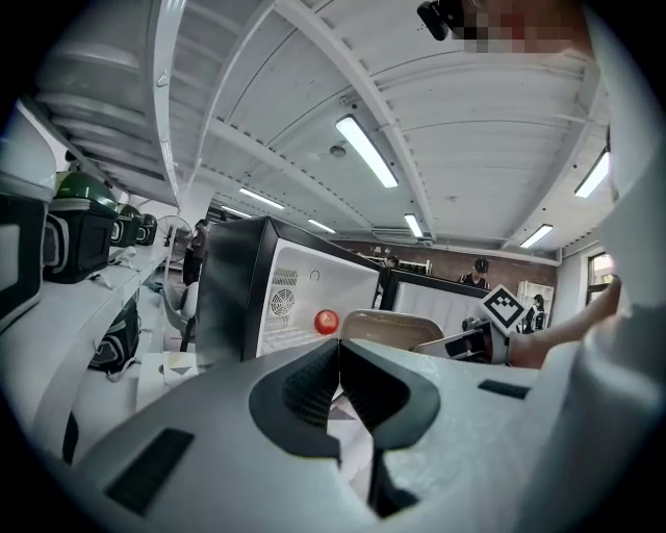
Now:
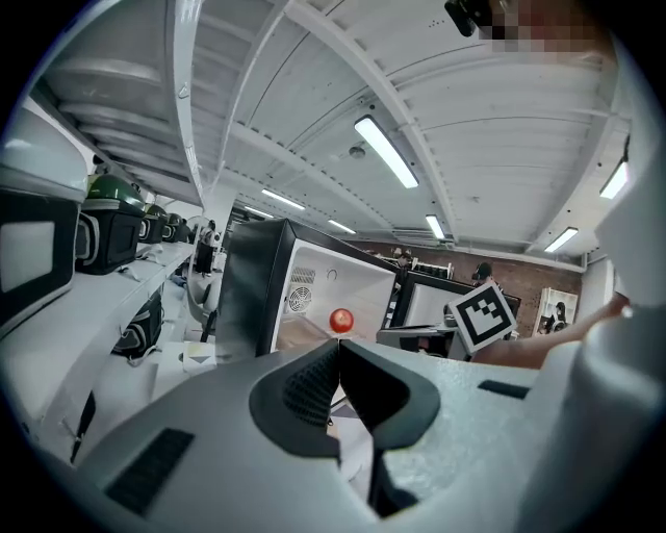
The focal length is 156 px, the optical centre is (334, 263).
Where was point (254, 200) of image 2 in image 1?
[231, 199]
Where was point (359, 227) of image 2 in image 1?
[339, 226]
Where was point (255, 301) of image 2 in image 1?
[235, 305]
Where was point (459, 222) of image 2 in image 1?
[436, 220]
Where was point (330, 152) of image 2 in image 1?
[310, 151]
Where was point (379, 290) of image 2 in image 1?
[363, 290]
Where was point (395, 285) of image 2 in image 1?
[379, 284]
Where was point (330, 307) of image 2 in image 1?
[314, 309]
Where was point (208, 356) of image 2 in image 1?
[189, 366]
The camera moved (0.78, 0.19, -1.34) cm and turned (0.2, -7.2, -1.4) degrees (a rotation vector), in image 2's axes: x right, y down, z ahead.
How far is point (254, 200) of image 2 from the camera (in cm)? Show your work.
In image 1: (231, 199)
Lens distortion: too large to triangulate
Estimated depth ≈ 435.4 cm
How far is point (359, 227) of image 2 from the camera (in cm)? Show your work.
In image 1: (339, 226)
Lens distortion: small
With the camera's turn undone = (339, 226) rotated by (-0.2, 7.2, 1.4) degrees = (360, 226)
Parallax in x = 360 − 359 = 1 px, too small to triangulate
Estimated depth ≈ 478.5 cm
